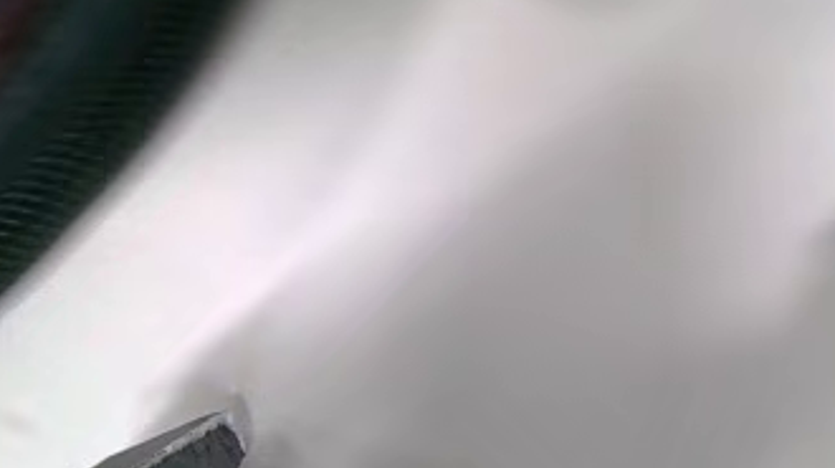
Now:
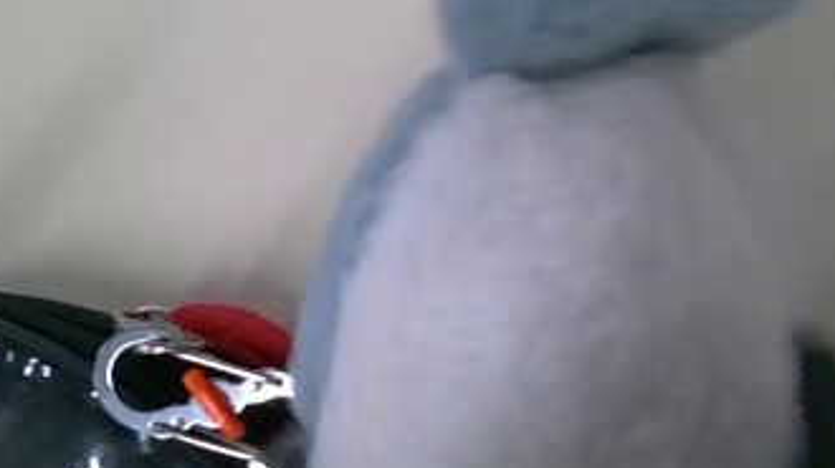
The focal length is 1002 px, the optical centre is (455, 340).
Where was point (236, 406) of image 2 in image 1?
out of view
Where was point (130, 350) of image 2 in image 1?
out of view
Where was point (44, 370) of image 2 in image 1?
out of view
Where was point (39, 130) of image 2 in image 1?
out of view
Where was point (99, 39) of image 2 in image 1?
out of view
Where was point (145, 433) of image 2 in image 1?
out of view
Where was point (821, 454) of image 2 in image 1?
on the gripper
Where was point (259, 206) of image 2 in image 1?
out of view
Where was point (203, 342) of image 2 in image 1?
out of view
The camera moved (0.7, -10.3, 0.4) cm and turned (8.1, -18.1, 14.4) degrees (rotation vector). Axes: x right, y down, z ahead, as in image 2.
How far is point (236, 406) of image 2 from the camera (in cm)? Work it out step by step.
In image 1: out of view, so can't triangulate
Depth ≈ 13.6 cm
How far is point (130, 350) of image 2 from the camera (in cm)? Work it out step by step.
In image 1: out of view, so can't triangulate
Depth ≈ 14.4 cm
